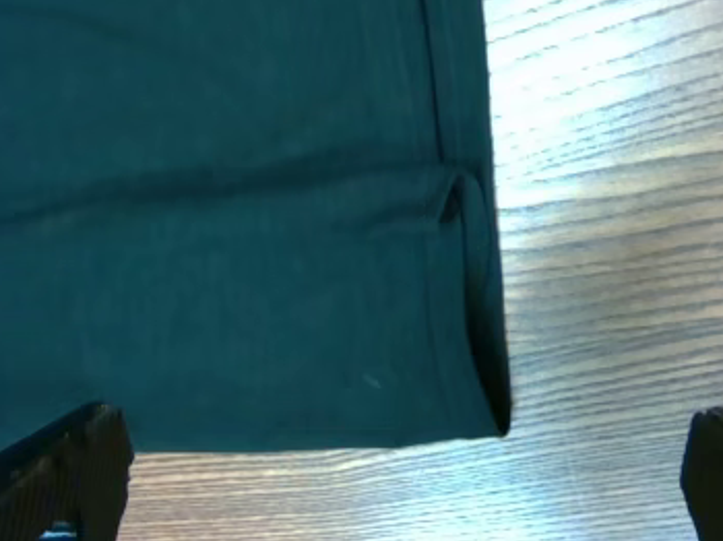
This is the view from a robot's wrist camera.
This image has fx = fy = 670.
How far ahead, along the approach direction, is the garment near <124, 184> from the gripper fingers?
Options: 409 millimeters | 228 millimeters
228 millimeters
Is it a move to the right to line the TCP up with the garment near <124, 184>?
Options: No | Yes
No
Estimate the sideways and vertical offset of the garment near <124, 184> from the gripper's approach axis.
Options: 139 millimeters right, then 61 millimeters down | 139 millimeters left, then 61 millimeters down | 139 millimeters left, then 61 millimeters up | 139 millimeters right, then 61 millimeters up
139 millimeters left, then 61 millimeters down
